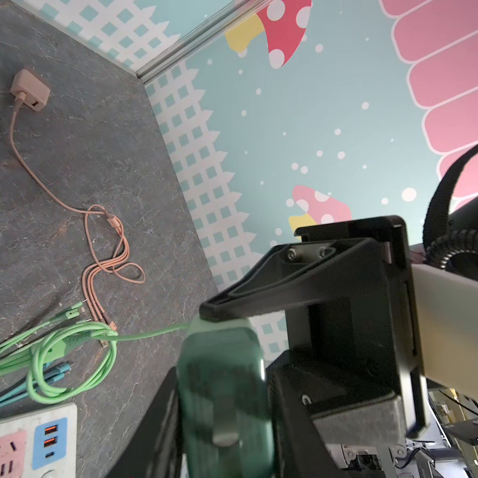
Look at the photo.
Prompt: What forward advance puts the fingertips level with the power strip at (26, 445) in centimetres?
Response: 8.4

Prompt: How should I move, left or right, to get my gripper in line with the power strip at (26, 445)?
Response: left

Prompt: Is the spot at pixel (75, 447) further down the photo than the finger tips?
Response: yes

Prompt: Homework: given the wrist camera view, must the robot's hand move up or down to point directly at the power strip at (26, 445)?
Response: down

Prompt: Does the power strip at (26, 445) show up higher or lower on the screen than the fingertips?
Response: lower

